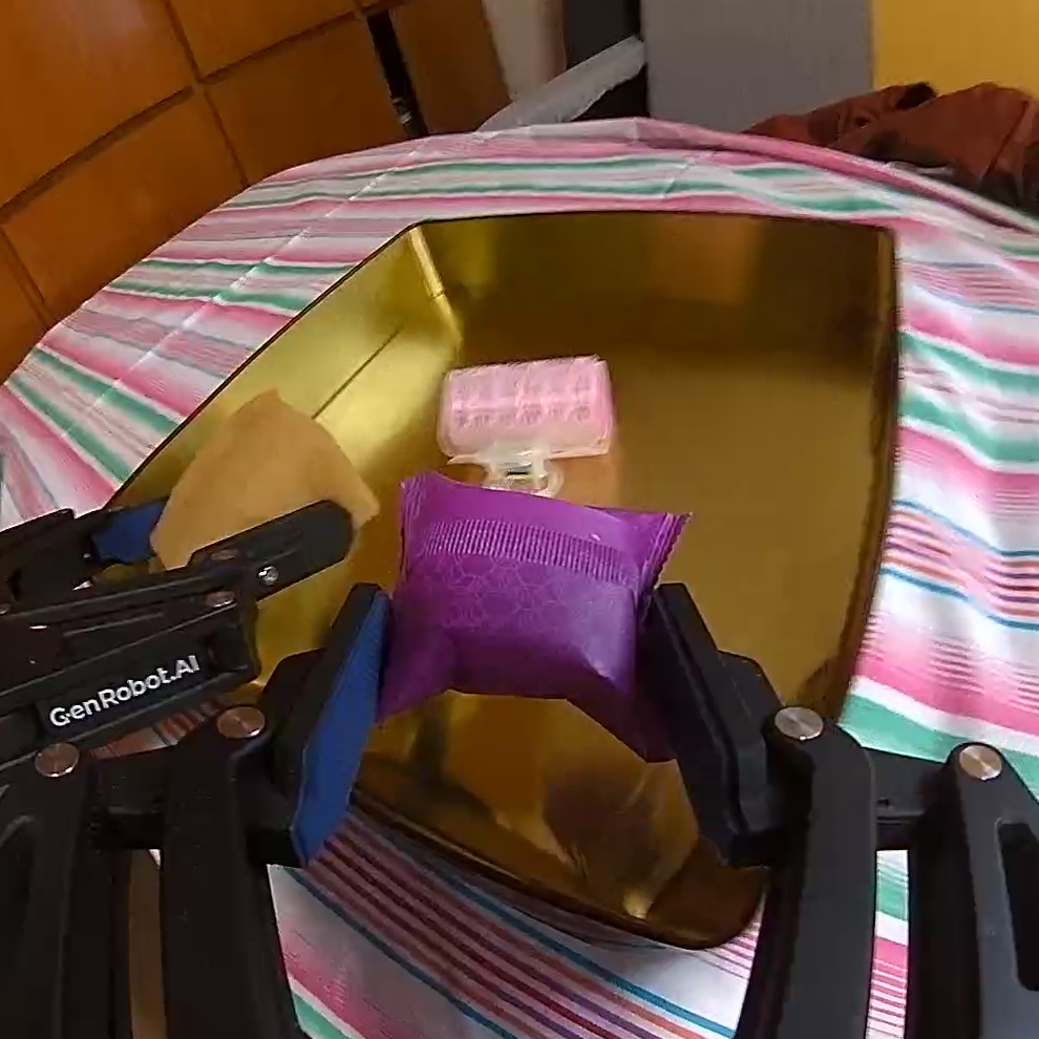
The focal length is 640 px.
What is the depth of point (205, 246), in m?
0.663
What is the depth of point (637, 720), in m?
0.103
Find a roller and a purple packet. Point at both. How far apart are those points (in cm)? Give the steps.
Roller: pixel (532, 407), depth ~ 25.0 cm
Purple packet: pixel (532, 586), depth ~ 11.0 cm
Difference across the image ~ 3.5 cm
Depth difference = 25.0 - 11.0 = 14.0 cm
Distance = sqrt(difference across the image**2 + depth difference**2) = sqrt(3.5**2 + 14.0**2) = 14.4 cm
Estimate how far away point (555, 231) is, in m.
0.339
